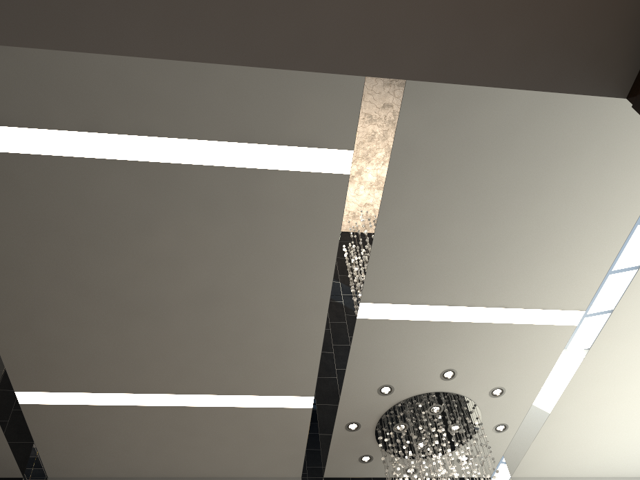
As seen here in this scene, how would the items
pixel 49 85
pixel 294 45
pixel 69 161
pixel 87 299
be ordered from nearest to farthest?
pixel 294 45, pixel 49 85, pixel 69 161, pixel 87 299

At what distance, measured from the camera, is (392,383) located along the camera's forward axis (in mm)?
6468

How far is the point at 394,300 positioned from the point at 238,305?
4.93 ft

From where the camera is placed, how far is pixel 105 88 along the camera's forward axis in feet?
14.8

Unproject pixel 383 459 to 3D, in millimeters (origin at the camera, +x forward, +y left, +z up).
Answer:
(6636, -759, -2537)

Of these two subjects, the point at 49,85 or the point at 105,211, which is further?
the point at 105,211

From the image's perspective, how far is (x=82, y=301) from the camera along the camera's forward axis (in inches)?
217

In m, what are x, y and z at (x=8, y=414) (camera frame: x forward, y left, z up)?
(6.26, 3.44, -1.87)

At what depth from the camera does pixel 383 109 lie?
477 cm

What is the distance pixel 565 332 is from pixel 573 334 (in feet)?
0.37

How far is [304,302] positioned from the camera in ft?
18.8

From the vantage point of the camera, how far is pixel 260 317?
579 cm

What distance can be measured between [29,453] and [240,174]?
14.6 feet

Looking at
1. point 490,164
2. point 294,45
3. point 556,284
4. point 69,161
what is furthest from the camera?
point 556,284

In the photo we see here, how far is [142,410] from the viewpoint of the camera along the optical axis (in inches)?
252

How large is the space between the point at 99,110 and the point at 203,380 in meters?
2.89

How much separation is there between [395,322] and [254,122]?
94.6 inches

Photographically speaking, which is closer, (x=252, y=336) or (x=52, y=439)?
(x=252, y=336)

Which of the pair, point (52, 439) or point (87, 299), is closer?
point (87, 299)

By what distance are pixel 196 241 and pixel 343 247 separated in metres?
1.28

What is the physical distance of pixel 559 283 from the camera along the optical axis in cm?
585

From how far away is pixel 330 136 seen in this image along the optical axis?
4851mm

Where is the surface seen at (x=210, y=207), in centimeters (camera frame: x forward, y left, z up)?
(509, 90, 26)
